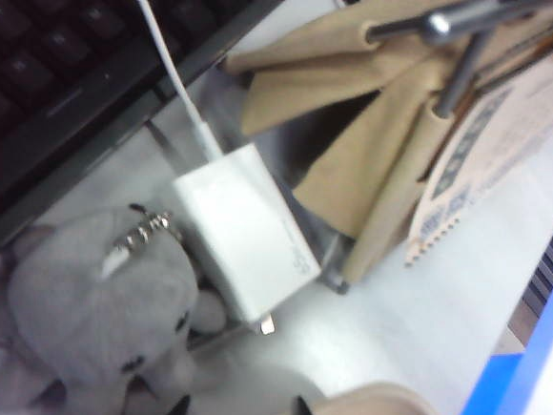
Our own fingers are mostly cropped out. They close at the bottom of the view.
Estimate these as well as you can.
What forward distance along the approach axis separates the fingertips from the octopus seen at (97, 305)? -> ~0.037 m.
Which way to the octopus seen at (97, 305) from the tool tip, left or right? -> Left.
